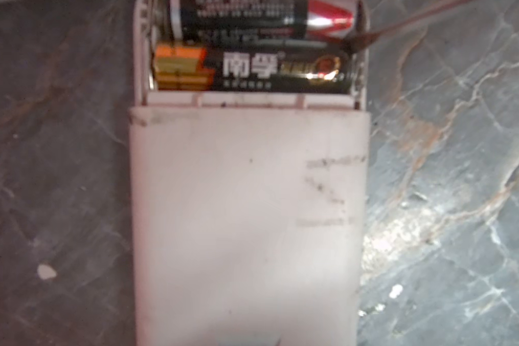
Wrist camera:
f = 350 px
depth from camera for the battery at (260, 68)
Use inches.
~3.0 in.
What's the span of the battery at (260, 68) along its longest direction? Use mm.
~44 mm.
